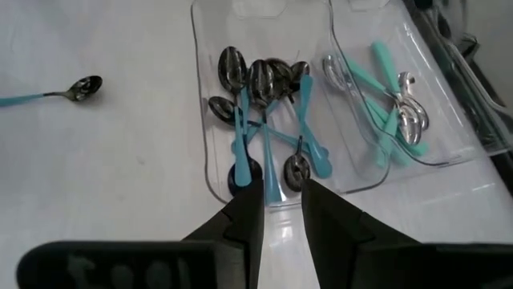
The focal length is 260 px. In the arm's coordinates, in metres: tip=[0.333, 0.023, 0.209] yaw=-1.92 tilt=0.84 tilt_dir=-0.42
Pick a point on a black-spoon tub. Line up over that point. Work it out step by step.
Black-spoon tub: at (210, 172)
Going straight down, the gripper lands at: (252, 247)
Offset right in the picture ≈ -0.056 m
Offset up in the picture ≈ 0.088 m
Picture right, in the arm's axes = (cos(yaw), sin(yaw)) = (cos(-1.92), sin(-1.92)) = (-0.342, -0.940)
Picture up, in the arm's axes = (-sin(yaw), cos(yaw)) = (0.940, -0.342)
Move = offset right × picture right + offset up × picture up = -0.056 × (-0.342, -0.940) + 0.088 × (0.940, -0.342) = (0.102, 0.023) m
Target = tip + move = (0.333, 0.023) + (0.102, 0.023) = (0.435, 0.046) m
Length of the move = √(0.102² + 0.023²) = 0.105 m
Already lined up (within 0.02 m)? 0.105 ≥ 0.02, so no
